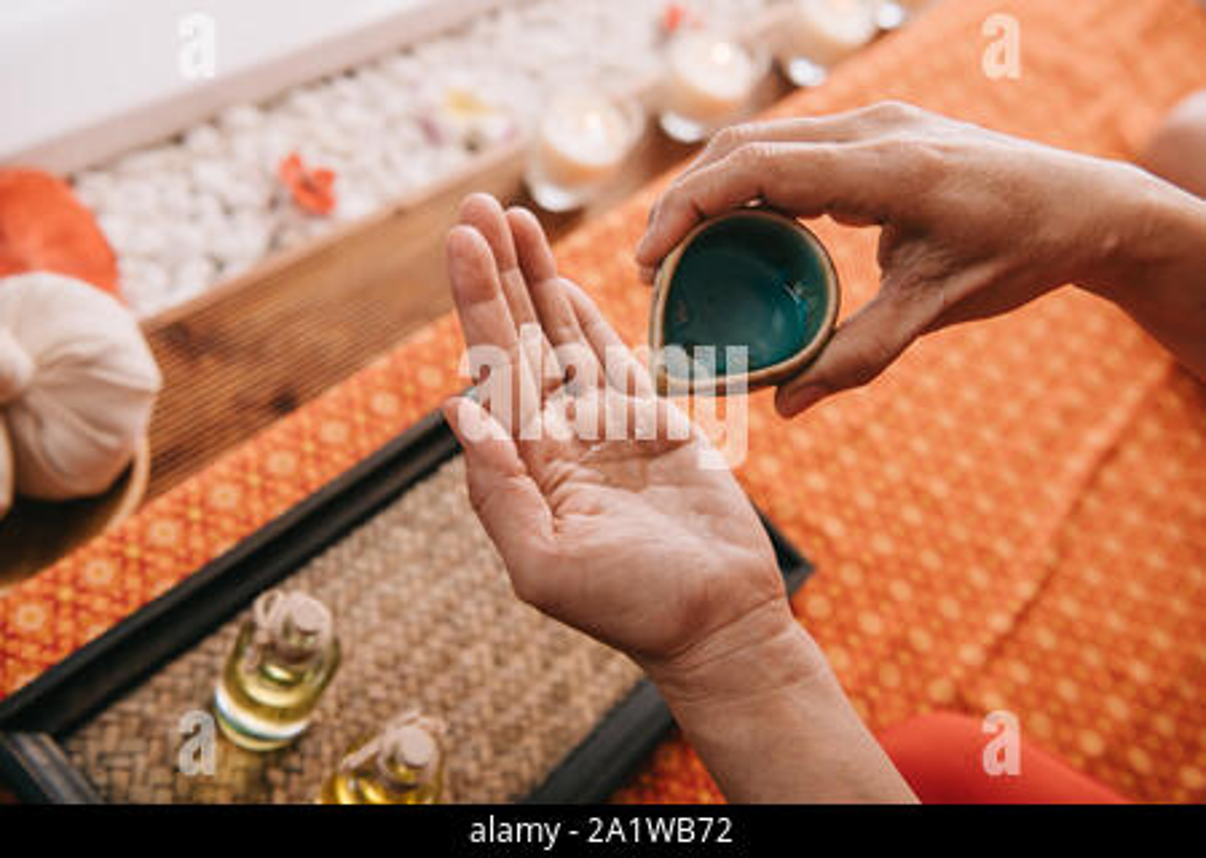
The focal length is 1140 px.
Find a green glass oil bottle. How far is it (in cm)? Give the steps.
Position in the image: (277, 671)
Endpoints: (245, 746), (309, 596)
Size in the image = √((309 - 245)² + (746 - 596)²) = 163 px
Physical size ≈ 7.1 cm
Depth = focal length · physical size / size in the image = 1140 · 7.1 / 163 = 49.7 cm
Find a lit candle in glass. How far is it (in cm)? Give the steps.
Position in the image: (580, 148)
Endpoints: (537, 202), (628, 103)
Size in the image = √((628 - 537)² + (202 - 103)²) = 134 px
Physical size ≈ 8.8 cm
Depth = focal length · physical size / size in the image = 1140 · 8.8 / 134 = 74.9 cm
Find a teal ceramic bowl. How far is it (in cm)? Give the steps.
Position in the image: (741, 304)
Endpoints: (655, 379), (816, 239)
Size in the image = √((816 - 655)² + (379 - 239)²) = 213 px
Physical size ≈ 8.7 cm
Depth = focal length · physical size / size in the image = 1140 · 8.7 / 213 = 46.6 cm
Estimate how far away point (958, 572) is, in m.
0.658
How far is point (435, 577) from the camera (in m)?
0.584
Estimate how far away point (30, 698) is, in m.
0.496
